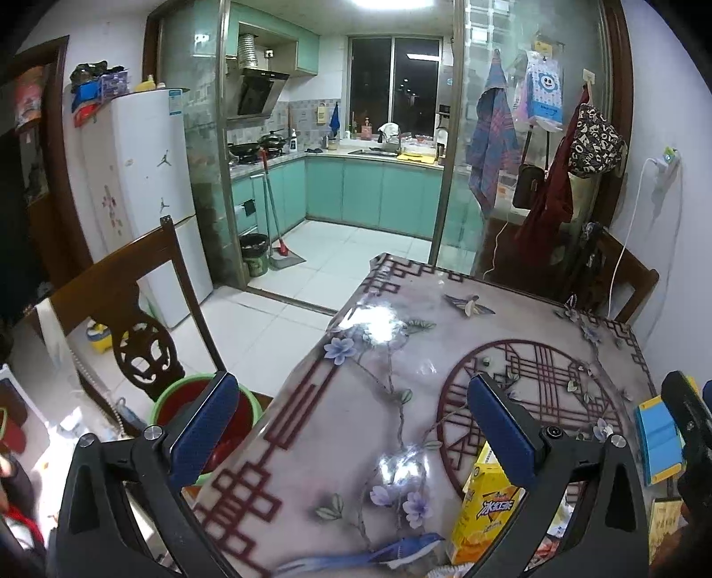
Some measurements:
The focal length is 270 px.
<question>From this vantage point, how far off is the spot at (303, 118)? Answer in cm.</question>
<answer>280 centimetres</answer>
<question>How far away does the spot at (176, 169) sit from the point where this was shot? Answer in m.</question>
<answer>1.23 metres</answer>
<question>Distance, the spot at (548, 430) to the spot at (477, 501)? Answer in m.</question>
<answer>0.24 metres</answer>
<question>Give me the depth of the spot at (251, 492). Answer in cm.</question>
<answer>27 centimetres</answer>
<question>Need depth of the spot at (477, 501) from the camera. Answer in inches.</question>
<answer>8 inches</answer>
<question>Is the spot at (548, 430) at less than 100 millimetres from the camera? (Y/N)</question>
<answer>Y</answer>
